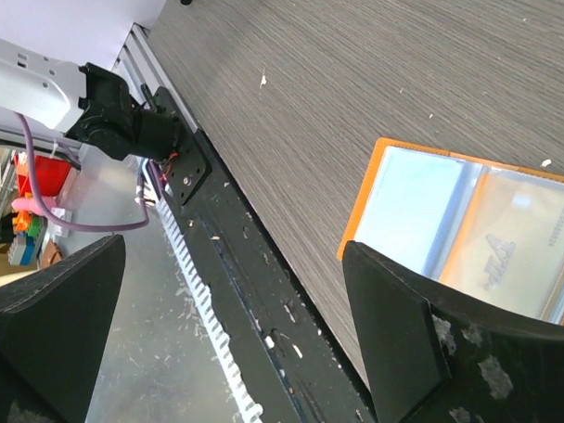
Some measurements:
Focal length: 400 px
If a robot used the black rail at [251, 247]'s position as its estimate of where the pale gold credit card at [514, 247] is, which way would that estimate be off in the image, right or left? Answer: left
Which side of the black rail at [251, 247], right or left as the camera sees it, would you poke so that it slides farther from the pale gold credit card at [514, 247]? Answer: right
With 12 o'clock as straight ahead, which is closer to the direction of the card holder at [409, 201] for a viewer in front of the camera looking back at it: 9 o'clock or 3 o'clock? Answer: 9 o'clock
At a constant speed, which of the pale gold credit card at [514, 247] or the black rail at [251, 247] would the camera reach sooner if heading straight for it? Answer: the pale gold credit card
